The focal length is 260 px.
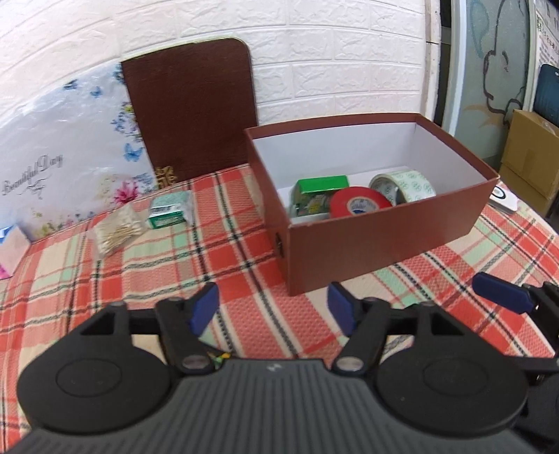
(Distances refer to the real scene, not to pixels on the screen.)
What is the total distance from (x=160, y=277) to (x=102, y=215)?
0.702ft

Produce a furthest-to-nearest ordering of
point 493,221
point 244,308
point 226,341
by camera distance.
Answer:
point 493,221 > point 244,308 > point 226,341

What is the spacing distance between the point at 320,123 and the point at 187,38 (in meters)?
0.260

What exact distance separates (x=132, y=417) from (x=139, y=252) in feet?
1.031

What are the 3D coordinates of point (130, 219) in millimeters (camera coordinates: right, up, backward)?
(-202, 10, -334)

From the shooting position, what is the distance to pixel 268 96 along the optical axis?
44.0 cm

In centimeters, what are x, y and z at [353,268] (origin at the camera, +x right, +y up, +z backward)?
(8.2, -4.3, -25.1)

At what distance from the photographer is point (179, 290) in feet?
0.897

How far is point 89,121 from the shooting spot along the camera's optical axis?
321 millimetres

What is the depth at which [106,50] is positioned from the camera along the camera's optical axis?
0.920ft

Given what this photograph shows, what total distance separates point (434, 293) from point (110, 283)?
38.3 centimetres

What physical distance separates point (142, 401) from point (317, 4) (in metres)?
0.557

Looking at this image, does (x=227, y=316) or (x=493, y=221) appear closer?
(x=227, y=316)

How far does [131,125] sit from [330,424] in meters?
0.445

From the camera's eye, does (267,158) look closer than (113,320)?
No

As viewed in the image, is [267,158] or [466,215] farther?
[267,158]

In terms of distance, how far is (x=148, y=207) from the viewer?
1.276 feet

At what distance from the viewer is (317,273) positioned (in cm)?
23.8

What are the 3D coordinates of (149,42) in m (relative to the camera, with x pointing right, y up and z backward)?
(-0.194, 0.291, -0.304)

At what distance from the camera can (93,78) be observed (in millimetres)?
285

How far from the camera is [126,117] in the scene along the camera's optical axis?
346mm

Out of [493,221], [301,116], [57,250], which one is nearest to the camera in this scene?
[493,221]

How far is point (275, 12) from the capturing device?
0.341m
